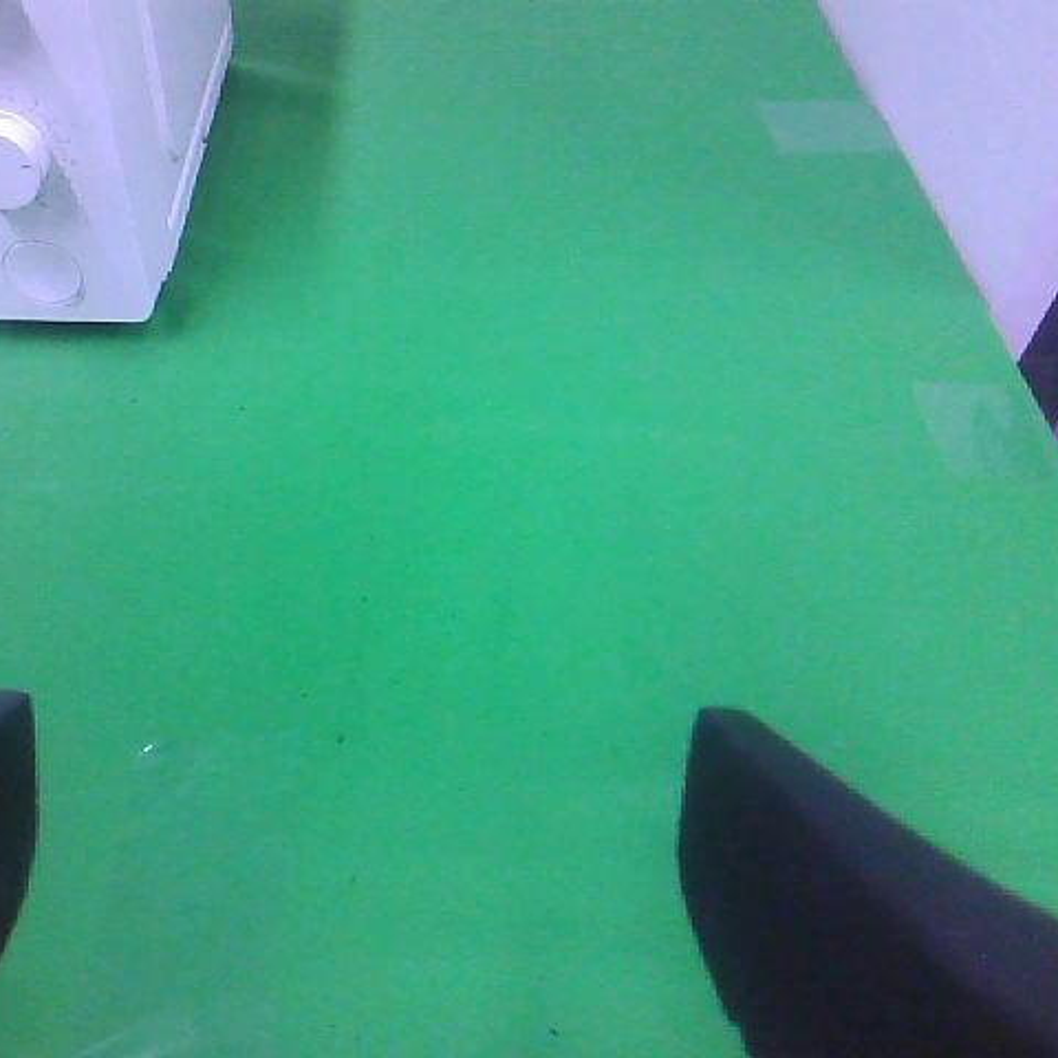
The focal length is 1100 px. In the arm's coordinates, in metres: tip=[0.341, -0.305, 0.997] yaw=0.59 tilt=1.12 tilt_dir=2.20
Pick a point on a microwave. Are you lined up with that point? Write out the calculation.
Microwave: pixel (106, 131)
Where the gripper would land if it went straight down: below the picture
Error right in the picture ≈ -0.109 m
Error up in the picture ≈ 0.352 m
Picture right, in the arm's axes = (cos(yaw), sin(yaw)) = (cos(0.59), sin(0.59)) = (0.831, 0.556)
Picture up, in the arm's axes = (-sin(yaw), cos(yaw)) = (-0.556, 0.831)
Move = error right × picture right + error up × picture up = -0.109 × (0.831, 0.556) + 0.352 × (-0.556, 0.831) = (-0.286, 0.232) m
New position = tip + move = (0.341, -0.305) + (-0.286, 0.232) = (0.055, -0.073) m
Length of the move = √((-0.286)² + 0.232²) = 0.368 m
Lined up (within 0.02 m)? 0.368 ≥ 0.02, so no
